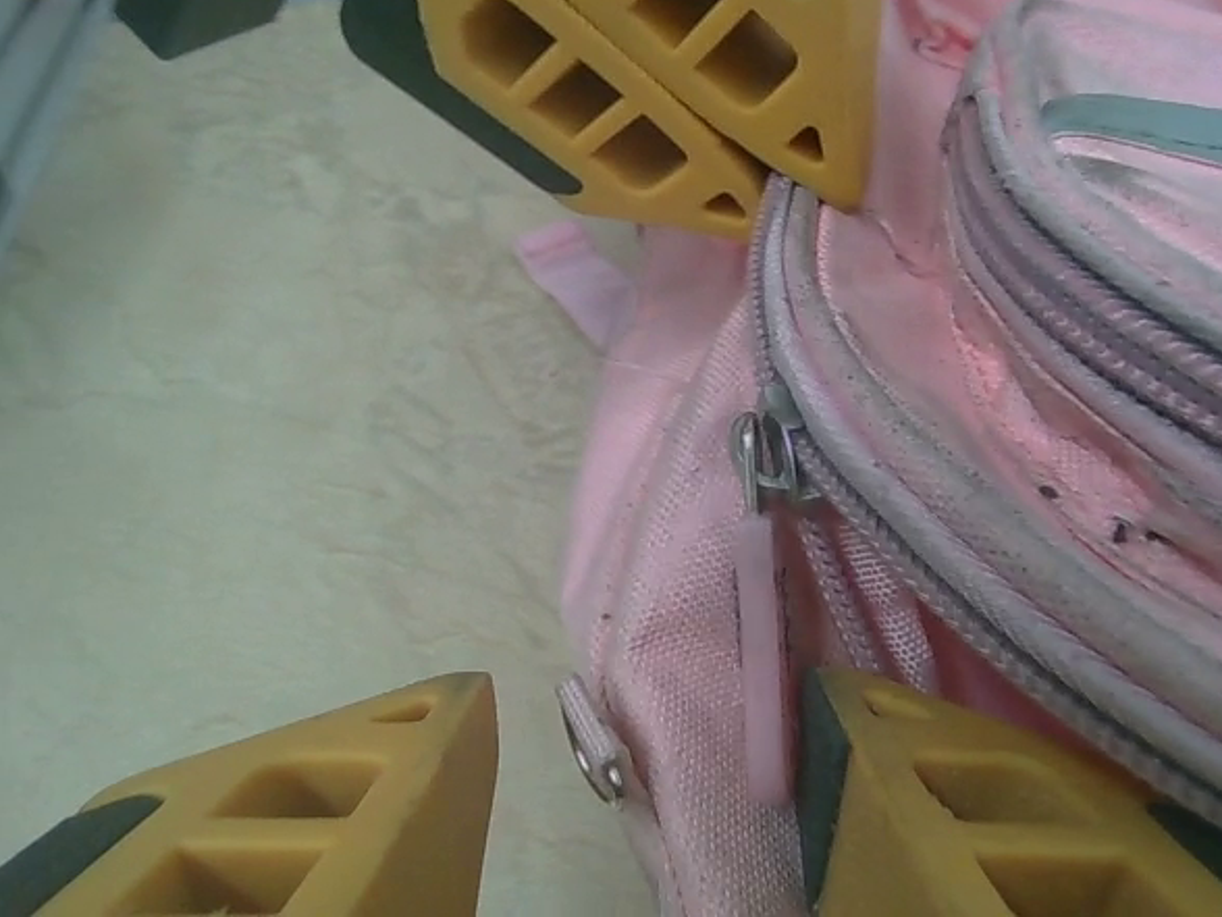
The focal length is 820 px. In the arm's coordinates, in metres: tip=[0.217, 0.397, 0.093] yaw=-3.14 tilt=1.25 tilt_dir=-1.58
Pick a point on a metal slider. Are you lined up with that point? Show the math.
Metal slider: pixel (769, 456)
Where the gripper would land if lowered straight down: (649, 708)
Error right in the image ≈ 0.014 m
Error up in the image ≈ 0.021 m
Image right, in the arm's axes = (cos(yaw), sin(yaw)) = (cos(-3.14), sin(-3.14)) = (-1.000, -0.002)
Image up, in the arm's axes = (-sin(yaw), cos(yaw)) = (0.002, -1.000)
Move = error right × image right + error up × image up = 0.014 × (-1.000, -0.002) + 0.021 × (0.002, -1.000) = (-0.014, -0.021) m
Target = tip + move = (0.217, 0.397) + (-0.014, -0.021) = (0.203, 0.376) m
Distance to move = √((-0.014)² + (-0.021)²) = 0.025 m
Lined up (within 0.02 m)? 0.025 ≥ 0.02, so no
